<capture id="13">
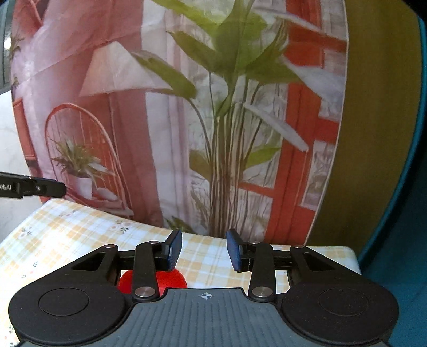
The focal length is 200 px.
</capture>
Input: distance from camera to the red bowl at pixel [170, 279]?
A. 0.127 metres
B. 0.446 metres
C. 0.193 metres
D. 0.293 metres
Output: D
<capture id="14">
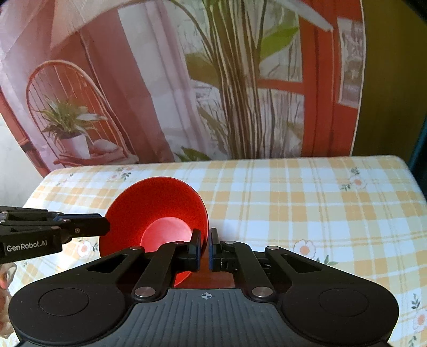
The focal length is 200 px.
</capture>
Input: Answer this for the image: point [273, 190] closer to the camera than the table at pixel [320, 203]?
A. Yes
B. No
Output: B
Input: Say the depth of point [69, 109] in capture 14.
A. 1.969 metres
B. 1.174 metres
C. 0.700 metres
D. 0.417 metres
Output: D
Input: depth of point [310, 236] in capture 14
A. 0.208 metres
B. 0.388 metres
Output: A
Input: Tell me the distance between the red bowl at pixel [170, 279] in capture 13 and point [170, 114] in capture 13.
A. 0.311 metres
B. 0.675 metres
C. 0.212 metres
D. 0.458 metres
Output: A
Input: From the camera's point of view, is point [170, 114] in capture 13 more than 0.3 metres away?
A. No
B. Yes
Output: B
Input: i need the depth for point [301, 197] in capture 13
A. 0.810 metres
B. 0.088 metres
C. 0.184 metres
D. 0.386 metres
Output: D
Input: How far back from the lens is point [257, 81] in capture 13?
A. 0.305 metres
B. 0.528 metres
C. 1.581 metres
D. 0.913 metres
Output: A
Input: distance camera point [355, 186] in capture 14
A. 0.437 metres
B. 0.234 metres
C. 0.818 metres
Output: B
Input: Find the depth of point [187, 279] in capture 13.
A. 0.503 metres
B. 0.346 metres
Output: B
